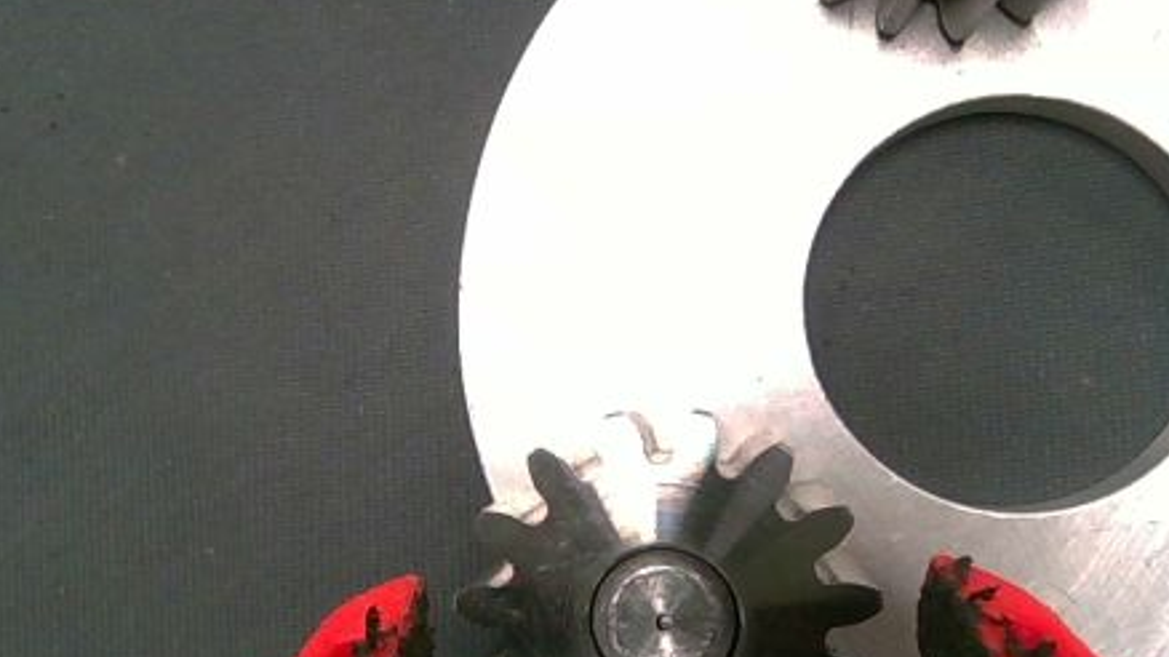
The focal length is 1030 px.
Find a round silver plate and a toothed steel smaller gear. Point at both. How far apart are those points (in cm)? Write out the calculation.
Round silver plate: at (692, 108), depth ≈ 13.2 cm
Toothed steel smaller gear: at (663, 610), depth ≈ 9.5 cm
Gap across the image ≈ 5.5 cm
Depth gap = 13.2 − 9.5 = 3.7 cm
Total distance = √(gap across the image² + depth gap²) = √(5.5² + 3.7²) = 6.6 cm
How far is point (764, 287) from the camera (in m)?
0.13
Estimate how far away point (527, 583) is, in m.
0.10
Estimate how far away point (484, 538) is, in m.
0.10
